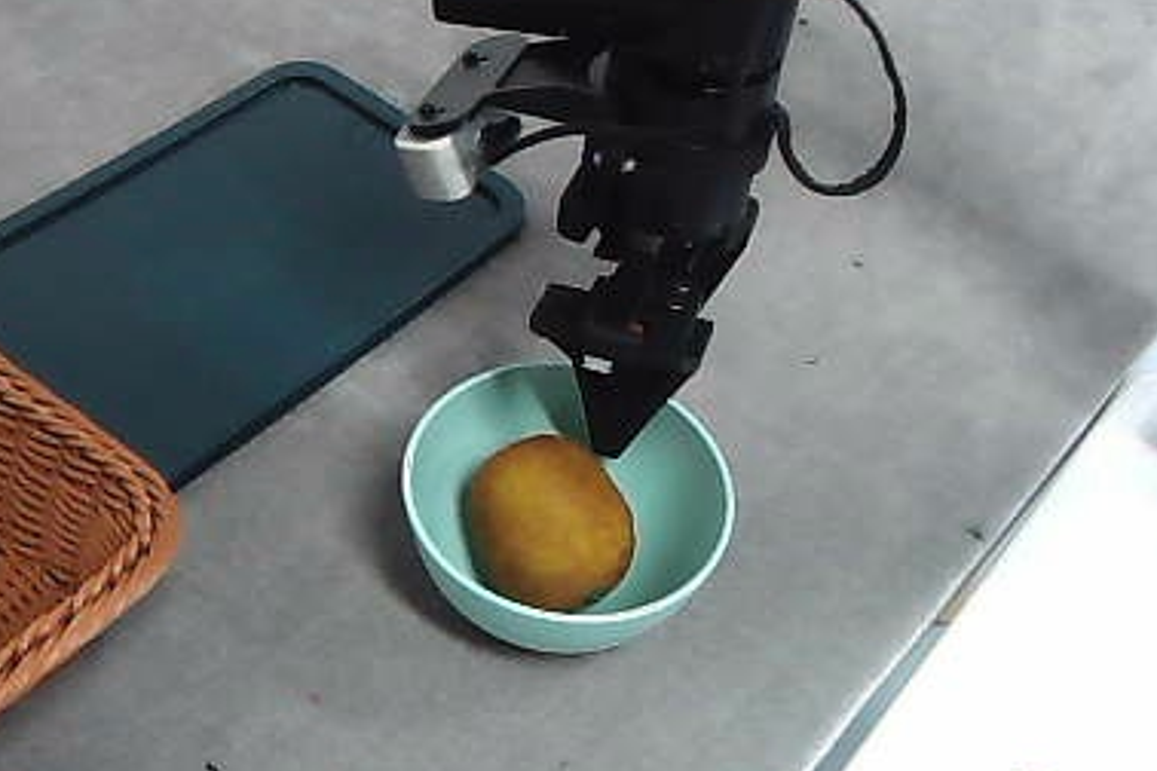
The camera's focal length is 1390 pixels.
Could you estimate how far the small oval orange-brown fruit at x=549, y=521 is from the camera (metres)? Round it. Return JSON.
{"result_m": 0.50}
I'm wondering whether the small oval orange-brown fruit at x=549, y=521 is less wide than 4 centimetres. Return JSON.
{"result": false}
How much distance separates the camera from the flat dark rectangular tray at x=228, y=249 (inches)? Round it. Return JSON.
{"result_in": 25}
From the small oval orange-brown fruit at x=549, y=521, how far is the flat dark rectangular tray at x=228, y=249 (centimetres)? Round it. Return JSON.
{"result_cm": 22}
